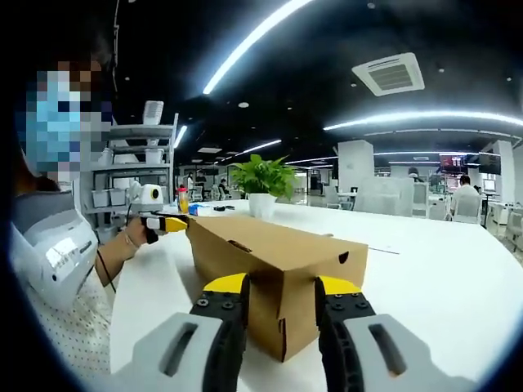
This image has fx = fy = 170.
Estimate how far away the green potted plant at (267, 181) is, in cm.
88.6
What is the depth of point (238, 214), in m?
1.006
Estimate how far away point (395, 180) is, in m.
0.987
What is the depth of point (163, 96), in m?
2.386
